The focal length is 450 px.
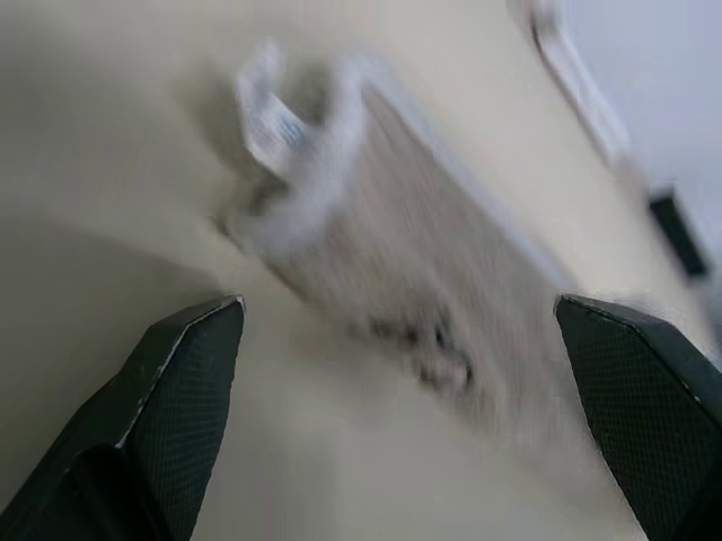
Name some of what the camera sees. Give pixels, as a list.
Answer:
- towel (419, 259)

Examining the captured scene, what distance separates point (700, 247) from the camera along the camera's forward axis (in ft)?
2.348

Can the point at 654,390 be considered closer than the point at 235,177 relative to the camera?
Yes

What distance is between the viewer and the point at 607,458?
0.078 meters

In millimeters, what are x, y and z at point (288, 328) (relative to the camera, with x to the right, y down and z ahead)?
(-17, 14, 107)

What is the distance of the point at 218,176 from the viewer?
4.12 inches

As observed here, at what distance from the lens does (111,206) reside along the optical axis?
85 millimetres

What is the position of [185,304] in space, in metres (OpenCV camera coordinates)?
(-0.036, 0.007, 0.092)

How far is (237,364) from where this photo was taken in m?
0.094

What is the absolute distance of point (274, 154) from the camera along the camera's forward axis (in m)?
0.110

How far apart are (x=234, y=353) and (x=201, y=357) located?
0.018 metres

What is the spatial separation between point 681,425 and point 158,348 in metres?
0.077

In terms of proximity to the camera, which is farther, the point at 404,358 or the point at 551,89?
the point at 551,89

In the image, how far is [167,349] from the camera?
67mm

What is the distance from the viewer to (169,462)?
64 mm

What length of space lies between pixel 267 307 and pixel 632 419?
76 mm

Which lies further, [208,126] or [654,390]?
[208,126]

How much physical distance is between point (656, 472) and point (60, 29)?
5.24 inches
